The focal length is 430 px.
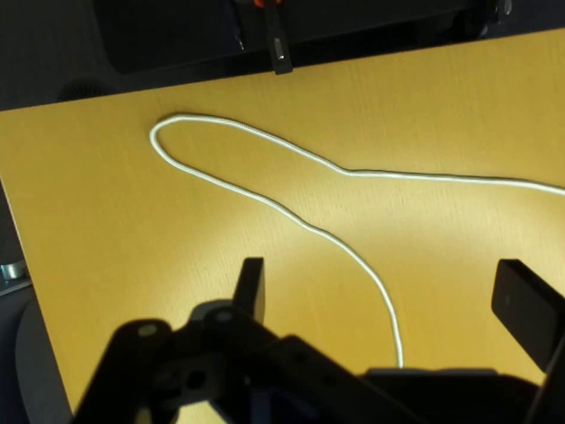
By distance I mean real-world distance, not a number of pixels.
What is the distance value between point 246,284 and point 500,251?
45.8 cm

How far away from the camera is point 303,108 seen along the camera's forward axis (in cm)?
47.2

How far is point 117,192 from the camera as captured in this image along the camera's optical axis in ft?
1.660

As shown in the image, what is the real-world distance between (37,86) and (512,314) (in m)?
1.429

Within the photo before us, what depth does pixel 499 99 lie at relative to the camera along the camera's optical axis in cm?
46.0

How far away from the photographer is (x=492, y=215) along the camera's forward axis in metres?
0.494

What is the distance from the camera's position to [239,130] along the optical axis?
18.97 inches

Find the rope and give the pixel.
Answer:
(427, 177)

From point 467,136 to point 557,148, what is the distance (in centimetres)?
10.2

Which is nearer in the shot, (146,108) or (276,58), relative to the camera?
(276,58)

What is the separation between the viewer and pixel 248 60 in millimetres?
489

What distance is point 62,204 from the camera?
20.17 inches

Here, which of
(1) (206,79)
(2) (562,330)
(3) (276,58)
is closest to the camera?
(2) (562,330)

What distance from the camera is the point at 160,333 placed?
0.108 metres

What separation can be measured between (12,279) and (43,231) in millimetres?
80

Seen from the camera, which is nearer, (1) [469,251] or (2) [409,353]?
(1) [469,251]

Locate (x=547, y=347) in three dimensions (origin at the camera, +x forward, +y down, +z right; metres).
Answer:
(0.126, 0.040, 0.079)

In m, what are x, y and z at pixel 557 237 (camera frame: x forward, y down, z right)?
(0.497, 0.030, 0.324)
